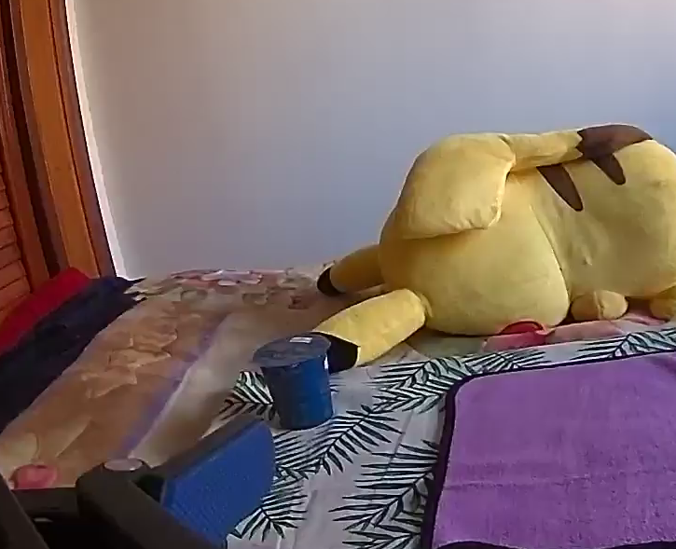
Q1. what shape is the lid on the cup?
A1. round and flat

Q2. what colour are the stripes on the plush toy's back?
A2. the stripes on its back are brown.

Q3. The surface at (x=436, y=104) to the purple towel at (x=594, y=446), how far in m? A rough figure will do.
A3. Roughly 1.4m.

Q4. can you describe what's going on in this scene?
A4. a big plush toy is lying on a bed against a plain wall, with a cup and a towel resting on the patterned covers nearby. part of a gripper pokes in at the lower left, and there's some wooden trim on the left side.

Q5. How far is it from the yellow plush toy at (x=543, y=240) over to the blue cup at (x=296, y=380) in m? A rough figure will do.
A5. My estimate is 0.3m.

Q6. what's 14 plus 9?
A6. 14 plus 9 is 23.

